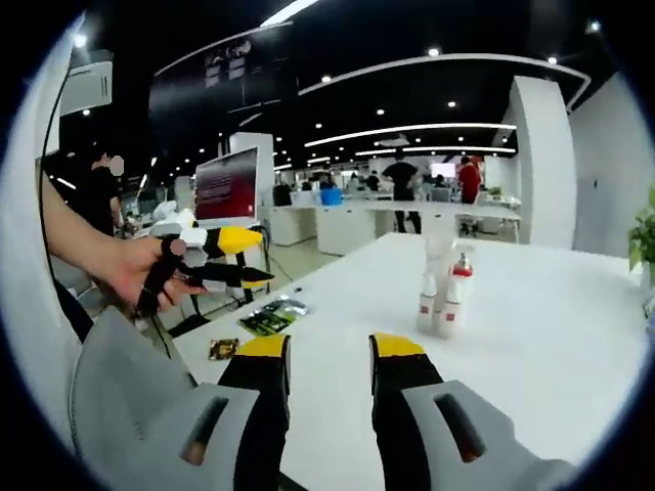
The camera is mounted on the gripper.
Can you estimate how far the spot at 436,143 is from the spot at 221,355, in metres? Somewhere around 6.068 metres.
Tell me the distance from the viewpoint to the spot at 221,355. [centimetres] It's about 32.3 centimetres away.
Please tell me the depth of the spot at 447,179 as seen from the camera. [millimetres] About 4061 millimetres from the camera.
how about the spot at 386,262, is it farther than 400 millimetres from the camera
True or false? true
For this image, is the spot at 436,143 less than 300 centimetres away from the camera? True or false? false
